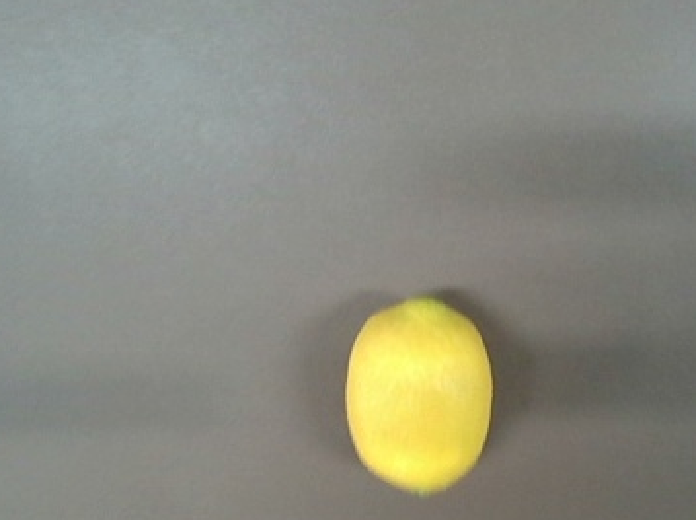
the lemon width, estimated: 5.8 centimeters.
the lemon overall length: 8.1 centimeters.
